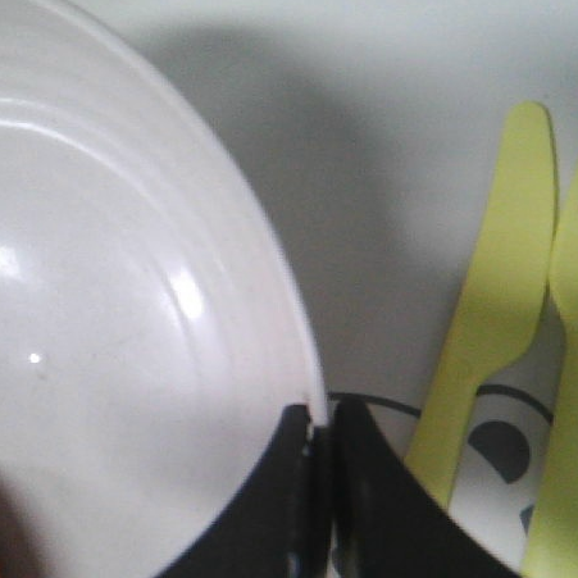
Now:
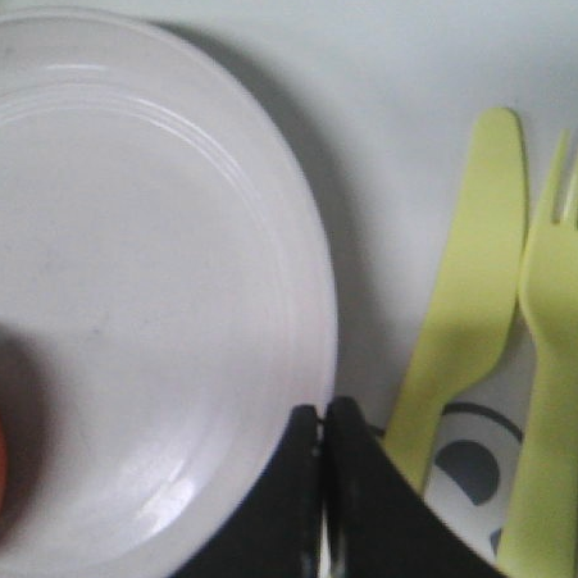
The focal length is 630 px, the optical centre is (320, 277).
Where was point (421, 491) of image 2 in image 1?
[453, 473]
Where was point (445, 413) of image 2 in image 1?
[477, 395]
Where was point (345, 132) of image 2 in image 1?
[377, 126]
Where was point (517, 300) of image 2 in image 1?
[547, 286]
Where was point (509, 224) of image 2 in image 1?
[538, 215]
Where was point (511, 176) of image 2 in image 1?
[541, 168]
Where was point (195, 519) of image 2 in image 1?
hidden
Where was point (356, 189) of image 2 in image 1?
[388, 180]
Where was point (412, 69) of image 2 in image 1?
[442, 66]
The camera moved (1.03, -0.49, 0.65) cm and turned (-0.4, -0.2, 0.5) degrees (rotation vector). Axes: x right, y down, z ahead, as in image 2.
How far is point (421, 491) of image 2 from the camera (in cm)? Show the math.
In image 1: (453, 473)
Lens distortion: small
Corrected for the turn = (453, 473) rotated by (0.4, 0.2, -0.5) degrees = (457, 467)
Shift in x = 457 - 421 = 36 px
Pixels from centre = 457 - 320 = 137 px
Depth = (focal length · move right - pixels from centre · move ahead) / shift = (630 · 1.03 - 137 · 0.65) / 36 = (648.9 - 89.05) / 36 = 559.85 / 36 = 15.6 cm
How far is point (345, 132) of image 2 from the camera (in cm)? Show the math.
In image 1: (377, 126)
Lens distortion: small
Corrected for the turn = (377, 126) rotated by (0.4, 0.2, -0.5) degrees = (378, 121)
Shift in x = 378 - 345 = 33 px
Pixels from centre = 378 - 320 = 58 px
Depth = (focal length · move right - pixels from centre · move ahead) / shift = (630 · 1.03 - 58 · 0.65) / 33 = (648.9 - 37.7) / 33 = 611.2 / 33 = 18.5 cm
